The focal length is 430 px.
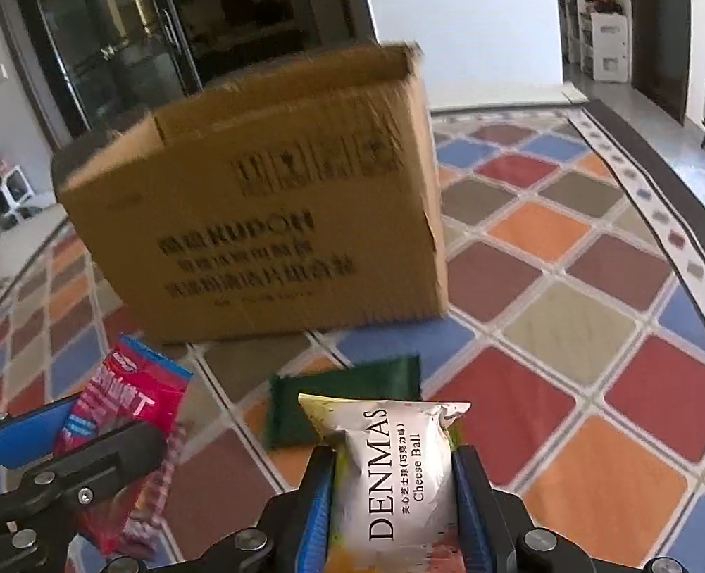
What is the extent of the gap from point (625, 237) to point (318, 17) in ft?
4.976

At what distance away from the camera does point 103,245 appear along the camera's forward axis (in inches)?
10.02

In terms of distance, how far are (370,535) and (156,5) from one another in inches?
72.13

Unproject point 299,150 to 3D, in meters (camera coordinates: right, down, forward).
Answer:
(-0.026, -0.065, 0.200)

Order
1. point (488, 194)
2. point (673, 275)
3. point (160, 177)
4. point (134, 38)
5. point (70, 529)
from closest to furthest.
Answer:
point (70, 529) < point (160, 177) < point (673, 275) < point (488, 194) < point (134, 38)

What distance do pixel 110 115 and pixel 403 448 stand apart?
2088 mm

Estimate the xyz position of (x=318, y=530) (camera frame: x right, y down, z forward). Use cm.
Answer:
(-0.8, 5.0, 8.1)

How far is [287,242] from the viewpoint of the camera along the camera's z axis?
23.9cm

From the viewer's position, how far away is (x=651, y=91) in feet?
8.096

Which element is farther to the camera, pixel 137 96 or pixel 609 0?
pixel 609 0

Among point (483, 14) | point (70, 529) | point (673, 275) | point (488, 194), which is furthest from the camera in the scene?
point (483, 14)

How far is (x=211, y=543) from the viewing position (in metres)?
0.191

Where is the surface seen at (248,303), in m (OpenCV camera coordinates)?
(-0.067, 0.010, 0.276)

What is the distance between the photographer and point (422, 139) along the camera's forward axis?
19.7 cm

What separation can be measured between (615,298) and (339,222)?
0.595 feet

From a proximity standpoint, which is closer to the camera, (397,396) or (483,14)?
(397,396)

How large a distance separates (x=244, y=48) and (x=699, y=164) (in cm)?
317.3

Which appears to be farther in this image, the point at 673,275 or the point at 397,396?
the point at 673,275

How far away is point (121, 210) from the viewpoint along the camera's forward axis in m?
0.234

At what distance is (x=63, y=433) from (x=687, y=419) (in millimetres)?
292

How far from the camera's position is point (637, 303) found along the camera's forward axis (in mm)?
238

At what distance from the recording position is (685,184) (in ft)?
1.049

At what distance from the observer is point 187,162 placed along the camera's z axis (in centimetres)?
21.0
